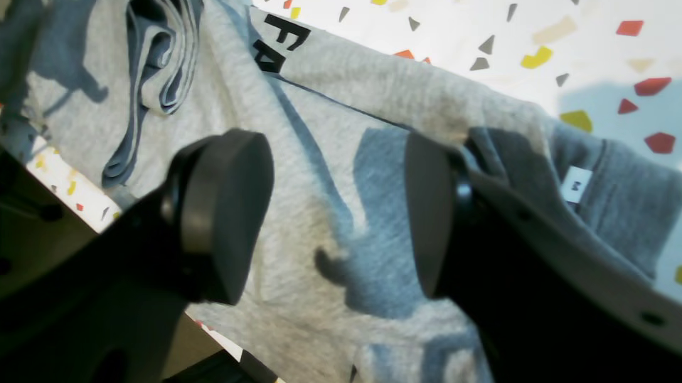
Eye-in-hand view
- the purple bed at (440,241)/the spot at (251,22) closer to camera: Not in frame
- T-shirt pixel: (324,146)
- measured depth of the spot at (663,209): 17 centimetres
